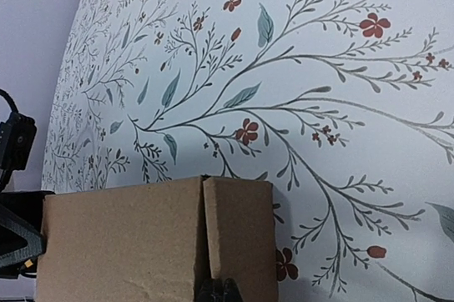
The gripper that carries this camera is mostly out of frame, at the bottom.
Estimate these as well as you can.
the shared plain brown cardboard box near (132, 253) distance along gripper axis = 0.028 m
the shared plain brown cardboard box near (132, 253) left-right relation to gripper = Left
